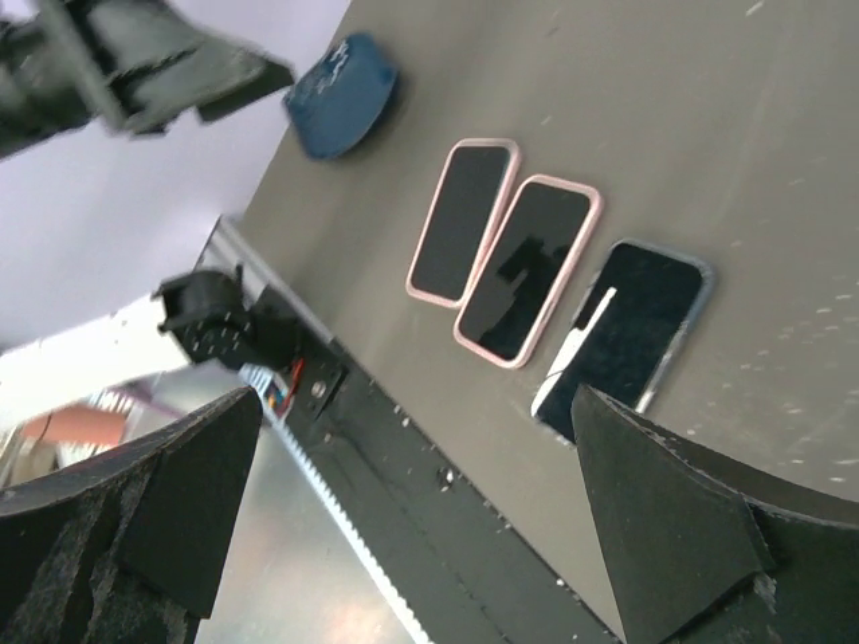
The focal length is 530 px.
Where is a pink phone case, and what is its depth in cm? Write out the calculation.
Pixel: (592, 218)
Edge pixels: (483, 356), (568, 181)
Size in the image = sqrt((568 - 483)^2 + (356 - 181)^2) = 195 px
True size: about 15.5 cm
Depth = focal length * true size / size in the image = 530 * 15.5 / 195 = 42.1 cm
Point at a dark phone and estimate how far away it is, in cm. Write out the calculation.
Pixel: (646, 298)
Edge pixels: (576, 319), (664, 367)
Size in the image = sqrt((664 - 576)^2 + (367 - 319)^2) = 100 px
True size: about 7.1 cm
Depth = focal length * true size / size in the image = 530 * 7.1 / 100 = 37.6 cm
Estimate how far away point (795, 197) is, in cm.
32.2
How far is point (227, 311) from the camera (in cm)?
49.3
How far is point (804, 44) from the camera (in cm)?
33.7
